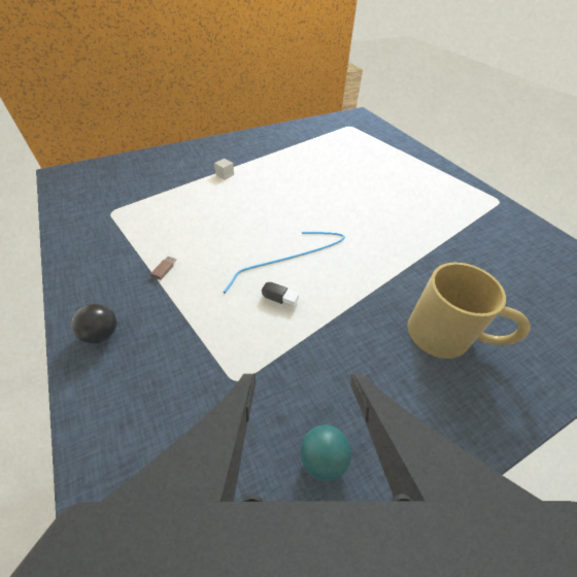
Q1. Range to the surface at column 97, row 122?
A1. Looks like 678 millimetres.

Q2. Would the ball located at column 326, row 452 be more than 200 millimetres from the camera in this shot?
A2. Yes

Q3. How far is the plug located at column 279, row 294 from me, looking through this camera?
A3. Somewhere near 401 millimetres.

